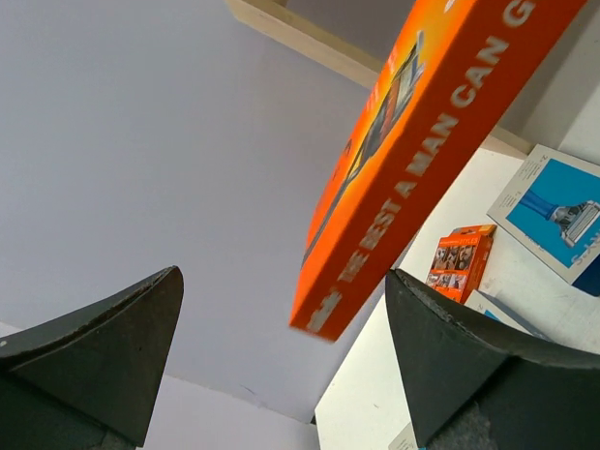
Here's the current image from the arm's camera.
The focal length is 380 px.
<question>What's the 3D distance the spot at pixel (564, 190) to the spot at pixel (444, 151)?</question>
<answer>~40.1 cm.</answer>
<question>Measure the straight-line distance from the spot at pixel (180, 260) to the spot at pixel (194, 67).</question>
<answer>~35.9 cm.</answer>
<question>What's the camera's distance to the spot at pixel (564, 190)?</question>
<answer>~42.7 cm.</answer>
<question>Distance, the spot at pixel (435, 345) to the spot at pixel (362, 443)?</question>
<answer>~64.8 cm.</answer>
